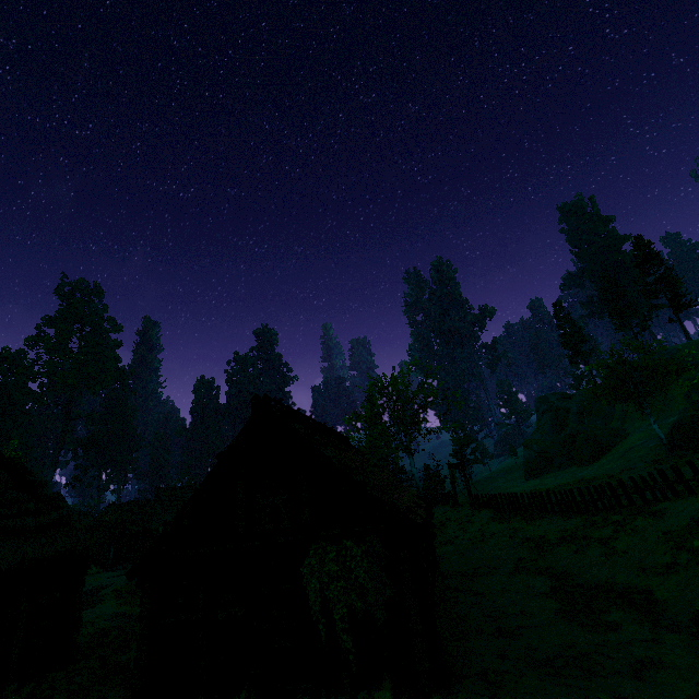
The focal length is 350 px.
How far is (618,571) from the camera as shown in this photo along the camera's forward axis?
13109 mm

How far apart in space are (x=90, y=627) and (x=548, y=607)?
64.0 feet

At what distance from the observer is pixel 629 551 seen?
44.1 feet

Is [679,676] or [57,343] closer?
[679,676]

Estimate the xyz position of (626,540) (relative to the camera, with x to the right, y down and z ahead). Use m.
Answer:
(11.18, 7.69, 14.11)

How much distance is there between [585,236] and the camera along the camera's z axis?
75.8 meters

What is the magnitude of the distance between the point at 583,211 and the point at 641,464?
66.6 meters

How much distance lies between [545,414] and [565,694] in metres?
62.5

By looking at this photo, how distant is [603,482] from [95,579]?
42.0 metres

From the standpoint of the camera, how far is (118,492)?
7481cm

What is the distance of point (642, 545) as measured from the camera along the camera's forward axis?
13.1 m

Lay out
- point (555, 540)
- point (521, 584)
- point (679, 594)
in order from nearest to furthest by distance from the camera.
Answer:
point (679, 594), point (521, 584), point (555, 540)

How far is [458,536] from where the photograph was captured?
23.9 meters

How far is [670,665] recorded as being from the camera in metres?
7.82

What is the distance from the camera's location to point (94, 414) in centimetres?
7225

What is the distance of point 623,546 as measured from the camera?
14.0 meters

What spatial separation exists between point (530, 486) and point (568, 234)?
64.7 meters

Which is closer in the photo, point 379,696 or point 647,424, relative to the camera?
point 379,696

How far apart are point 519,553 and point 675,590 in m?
8.23

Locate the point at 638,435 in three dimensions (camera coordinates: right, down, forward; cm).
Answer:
(3206, 951, 3878)

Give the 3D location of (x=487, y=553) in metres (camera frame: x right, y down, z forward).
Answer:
(7.79, 11.48, 19.70)

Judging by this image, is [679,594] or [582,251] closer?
[679,594]

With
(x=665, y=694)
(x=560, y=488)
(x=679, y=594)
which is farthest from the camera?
(x=560, y=488)
